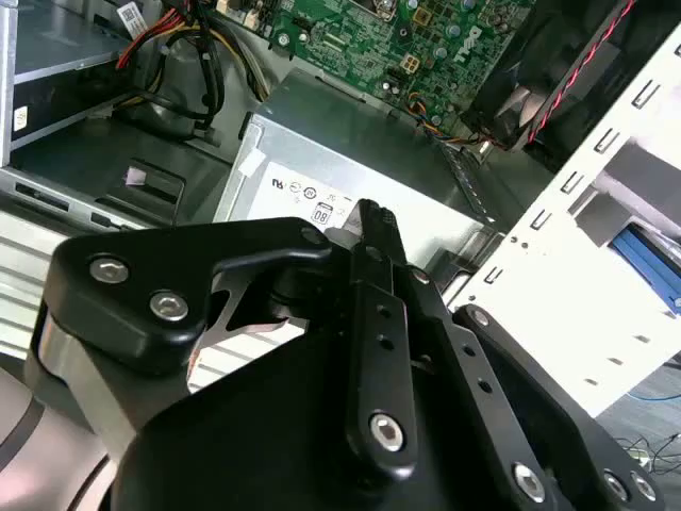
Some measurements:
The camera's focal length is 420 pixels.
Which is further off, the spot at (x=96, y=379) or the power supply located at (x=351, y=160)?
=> power supply located at (x=351, y=160)
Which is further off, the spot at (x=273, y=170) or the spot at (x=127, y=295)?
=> spot at (x=273, y=170)
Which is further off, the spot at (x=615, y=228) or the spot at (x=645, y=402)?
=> spot at (x=645, y=402)
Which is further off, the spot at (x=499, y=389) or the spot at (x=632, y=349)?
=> spot at (x=632, y=349)
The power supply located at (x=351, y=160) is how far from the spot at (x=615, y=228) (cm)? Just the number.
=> 26.9
